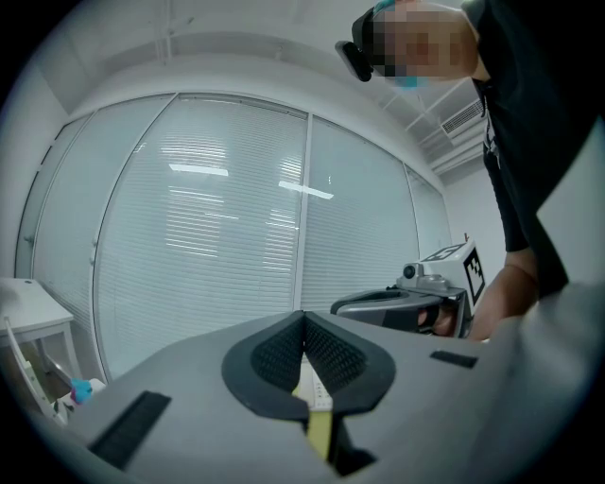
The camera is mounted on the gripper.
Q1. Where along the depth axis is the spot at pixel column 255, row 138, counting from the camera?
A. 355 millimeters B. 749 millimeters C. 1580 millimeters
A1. B.

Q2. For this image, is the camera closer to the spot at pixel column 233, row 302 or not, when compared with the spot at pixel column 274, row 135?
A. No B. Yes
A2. B.

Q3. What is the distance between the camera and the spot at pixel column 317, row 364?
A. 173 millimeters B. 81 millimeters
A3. B.

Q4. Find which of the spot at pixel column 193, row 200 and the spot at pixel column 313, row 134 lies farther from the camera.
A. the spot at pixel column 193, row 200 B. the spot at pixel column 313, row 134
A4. B.

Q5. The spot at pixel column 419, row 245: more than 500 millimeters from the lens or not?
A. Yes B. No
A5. A.

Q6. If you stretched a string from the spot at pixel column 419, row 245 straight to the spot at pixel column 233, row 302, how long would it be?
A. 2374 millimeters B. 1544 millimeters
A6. B.

